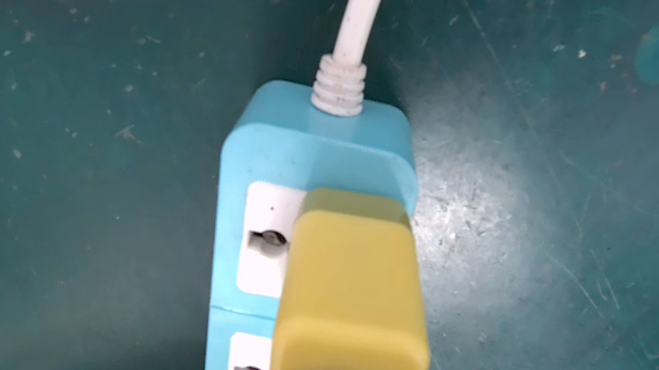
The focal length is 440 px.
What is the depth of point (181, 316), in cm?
17.7
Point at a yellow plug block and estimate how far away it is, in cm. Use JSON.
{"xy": [351, 322], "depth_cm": 7.4}
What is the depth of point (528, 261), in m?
0.15
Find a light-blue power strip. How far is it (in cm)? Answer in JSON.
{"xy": [295, 149], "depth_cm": 9.8}
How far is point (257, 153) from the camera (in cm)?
9.9
